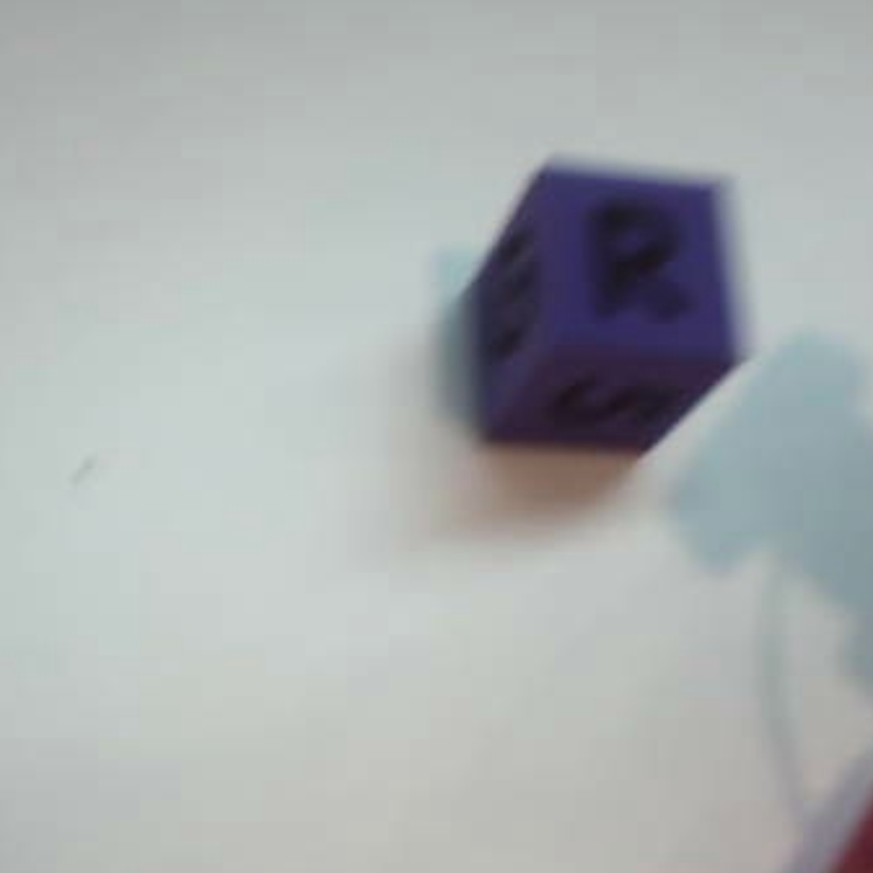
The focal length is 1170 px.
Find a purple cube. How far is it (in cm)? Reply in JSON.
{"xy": [602, 306], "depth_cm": 27.8}
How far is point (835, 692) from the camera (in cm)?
31.9
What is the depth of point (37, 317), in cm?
30.1
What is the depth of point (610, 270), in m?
0.28
